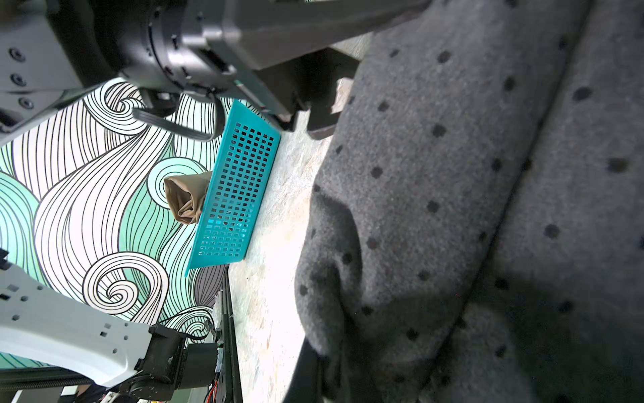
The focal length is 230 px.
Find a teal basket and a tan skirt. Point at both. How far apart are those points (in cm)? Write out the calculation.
Teal basket: at (237, 188), depth ≈ 42.8 cm
Tan skirt: at (184, 198), depth ≈ 42.6 cm
Gap across the image ≈ 10.1 cm
Depth gap = 42.8 - 42.6 = 0.2 cm
Distance = √(gap across the image² + depth gap²) = √(10.1² + 0.2²) = 10.1 cm
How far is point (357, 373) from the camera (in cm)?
6.5
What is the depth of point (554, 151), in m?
0.069
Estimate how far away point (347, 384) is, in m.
0.061
